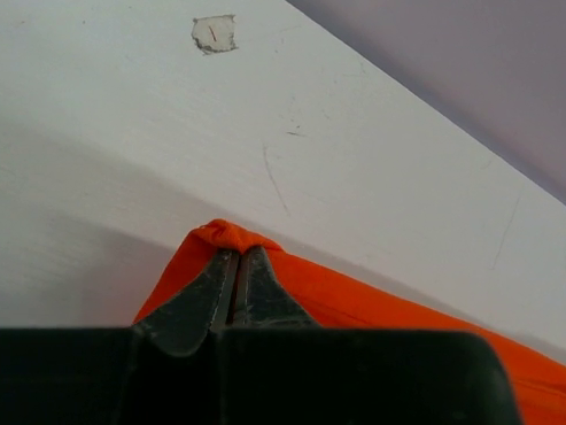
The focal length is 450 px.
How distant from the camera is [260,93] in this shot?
250mm

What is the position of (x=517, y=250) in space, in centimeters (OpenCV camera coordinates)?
(19.3, 3.2, 38.1)

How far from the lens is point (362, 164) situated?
0.289 metres

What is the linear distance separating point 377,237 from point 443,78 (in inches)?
5.40

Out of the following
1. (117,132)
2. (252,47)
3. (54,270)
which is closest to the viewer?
(54,270)

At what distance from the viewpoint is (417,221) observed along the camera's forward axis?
12.29 inches

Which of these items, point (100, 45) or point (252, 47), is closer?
point (100, 45)

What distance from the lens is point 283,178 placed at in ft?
0.819

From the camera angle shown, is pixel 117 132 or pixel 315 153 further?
pixel 315 153

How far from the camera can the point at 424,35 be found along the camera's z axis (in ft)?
0.981

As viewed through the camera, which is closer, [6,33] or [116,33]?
[6,33]

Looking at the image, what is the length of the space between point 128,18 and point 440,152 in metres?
0.238

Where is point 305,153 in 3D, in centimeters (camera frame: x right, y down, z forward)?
(1.3, -3.4, 26.3)

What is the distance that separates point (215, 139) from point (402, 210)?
0.142 metres

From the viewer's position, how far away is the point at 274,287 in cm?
10.4

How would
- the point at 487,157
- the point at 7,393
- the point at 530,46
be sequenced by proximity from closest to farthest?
the point at 7,393
the point at 530,46
the point at 487,157

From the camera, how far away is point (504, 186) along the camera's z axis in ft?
1.271

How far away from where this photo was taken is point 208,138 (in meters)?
0.226

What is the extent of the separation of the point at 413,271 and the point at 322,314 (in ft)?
0.301

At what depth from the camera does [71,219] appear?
0.596ft

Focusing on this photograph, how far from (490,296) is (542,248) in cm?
9.7

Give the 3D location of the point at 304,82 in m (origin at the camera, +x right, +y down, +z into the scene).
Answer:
(0.013, -0.079, 0.271)
